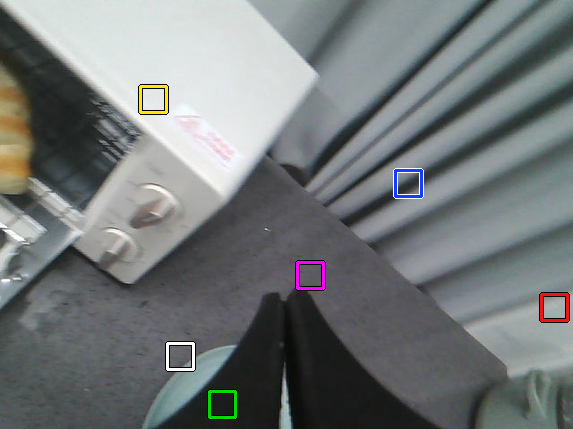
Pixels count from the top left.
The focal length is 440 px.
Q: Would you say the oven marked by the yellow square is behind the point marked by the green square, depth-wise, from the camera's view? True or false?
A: True.
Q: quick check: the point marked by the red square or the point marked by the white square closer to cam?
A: I'd say the point marked by the white square.
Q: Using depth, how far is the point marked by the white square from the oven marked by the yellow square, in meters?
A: It's about 0.260 metres.
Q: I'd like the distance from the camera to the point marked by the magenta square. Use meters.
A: 0.585 metres or so.
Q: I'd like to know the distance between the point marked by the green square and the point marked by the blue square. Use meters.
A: 0.610 metres
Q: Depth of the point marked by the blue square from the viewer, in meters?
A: That's 0.644 metres.
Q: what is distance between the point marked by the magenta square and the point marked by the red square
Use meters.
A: My estimate is 0.381 metres.
